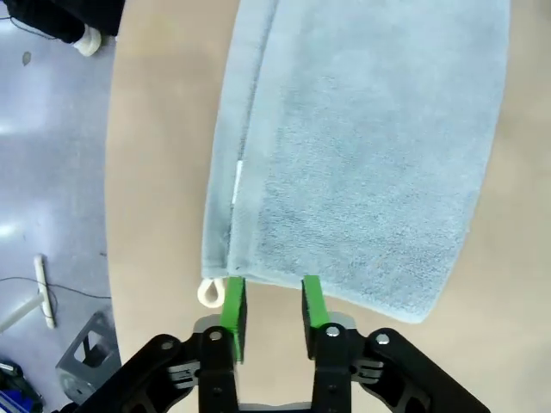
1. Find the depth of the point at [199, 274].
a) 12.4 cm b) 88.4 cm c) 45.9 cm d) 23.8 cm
d)
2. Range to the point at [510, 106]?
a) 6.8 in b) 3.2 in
a)
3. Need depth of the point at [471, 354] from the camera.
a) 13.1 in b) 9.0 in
b)
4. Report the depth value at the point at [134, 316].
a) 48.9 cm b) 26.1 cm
b)
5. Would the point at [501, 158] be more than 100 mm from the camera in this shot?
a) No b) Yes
b)
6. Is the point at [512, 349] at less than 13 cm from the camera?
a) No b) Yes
a)
